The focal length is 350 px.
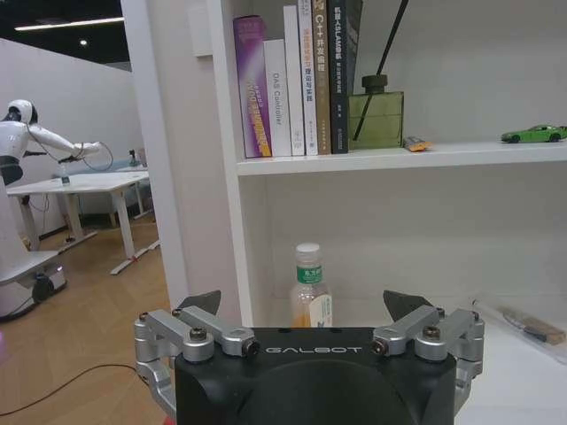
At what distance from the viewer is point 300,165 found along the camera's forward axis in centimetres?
49.3

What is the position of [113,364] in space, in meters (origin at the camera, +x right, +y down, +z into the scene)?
(-0.882, 0.757, 1.785)

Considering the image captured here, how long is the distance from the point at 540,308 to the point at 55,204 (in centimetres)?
455.2

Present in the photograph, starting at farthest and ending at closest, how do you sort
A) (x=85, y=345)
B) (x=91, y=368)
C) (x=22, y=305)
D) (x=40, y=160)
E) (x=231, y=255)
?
(x=40, y=160)
(x=22, y=305)
(x=85, y=345)
(x=91, y=368)
(x=231, y=255)

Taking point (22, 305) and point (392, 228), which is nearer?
point (392, 228)

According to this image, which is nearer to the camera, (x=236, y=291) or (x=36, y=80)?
(x=236, y=291)

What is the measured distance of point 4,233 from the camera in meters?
2.22

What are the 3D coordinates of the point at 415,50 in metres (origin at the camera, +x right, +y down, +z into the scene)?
(0.242, -0.312, 0.648)

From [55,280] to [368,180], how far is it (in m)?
2.73

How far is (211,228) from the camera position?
2.603 feet

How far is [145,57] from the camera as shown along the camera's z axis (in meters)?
0.70

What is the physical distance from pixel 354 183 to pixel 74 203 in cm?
374.7

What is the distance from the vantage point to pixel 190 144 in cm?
74.5

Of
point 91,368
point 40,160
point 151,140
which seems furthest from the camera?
point 40,160

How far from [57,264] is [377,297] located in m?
2.73

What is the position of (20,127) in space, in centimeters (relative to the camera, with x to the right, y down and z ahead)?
(-182.1, -61.8, 238.6)

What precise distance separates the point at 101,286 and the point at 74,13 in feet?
15.12

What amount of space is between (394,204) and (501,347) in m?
0.32

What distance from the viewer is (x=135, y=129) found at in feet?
16.47

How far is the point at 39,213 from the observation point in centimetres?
373.7

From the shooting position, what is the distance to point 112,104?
4.69 metres

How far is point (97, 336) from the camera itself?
2.04 meters
